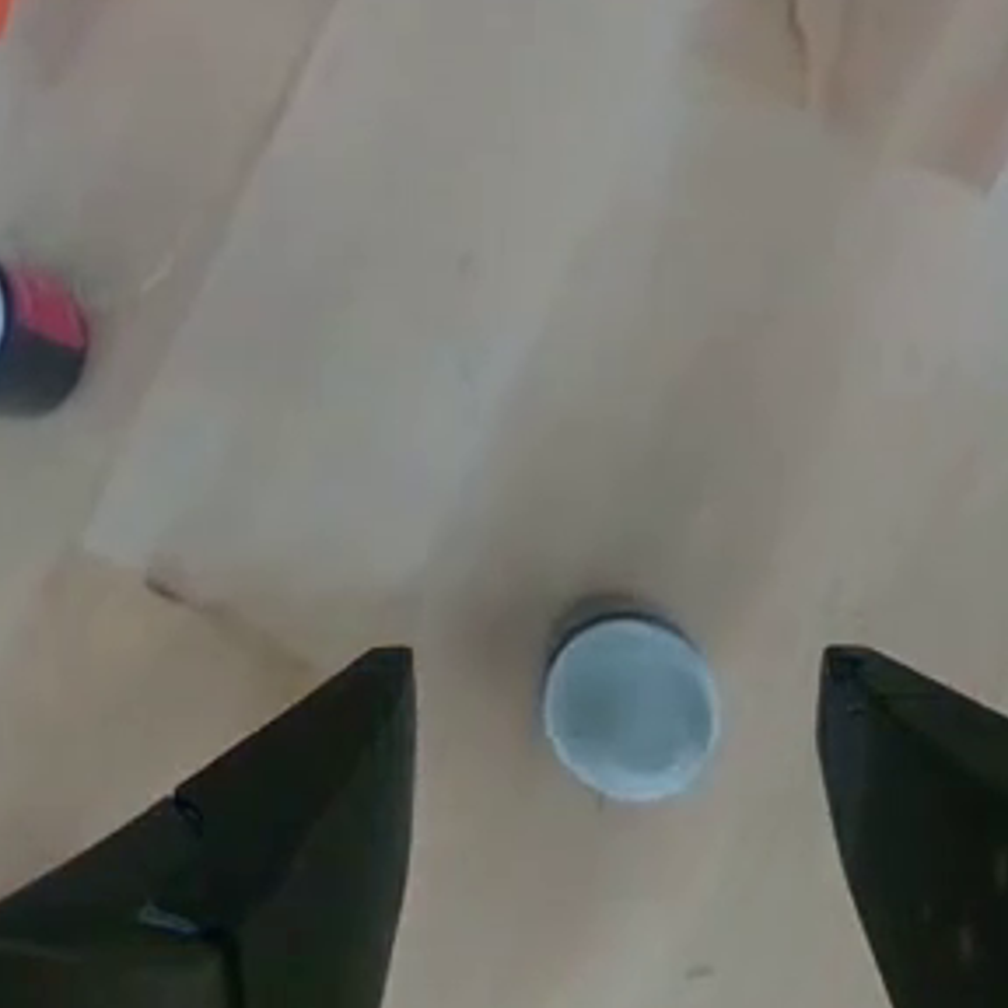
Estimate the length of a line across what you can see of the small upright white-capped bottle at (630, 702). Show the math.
Actual size: about 2.0 cm
Edge pixels: (630, 610), (630, 799)
Size in pixels = 799 - 610 = 189 px
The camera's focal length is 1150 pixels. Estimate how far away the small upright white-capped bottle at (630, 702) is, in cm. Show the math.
Distance from the camera = focal length * actual size / size in pixels = 1150 * 2.0 / 189 = 12.2 cm
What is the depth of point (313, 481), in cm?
14.8
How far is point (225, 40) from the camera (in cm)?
14.7
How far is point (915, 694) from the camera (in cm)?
9.4
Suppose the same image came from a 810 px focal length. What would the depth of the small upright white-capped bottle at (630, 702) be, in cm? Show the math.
Distance from the camera = focal length * actual size / size in pixels = 810 * 2.0 / 189 = 8.6 cm
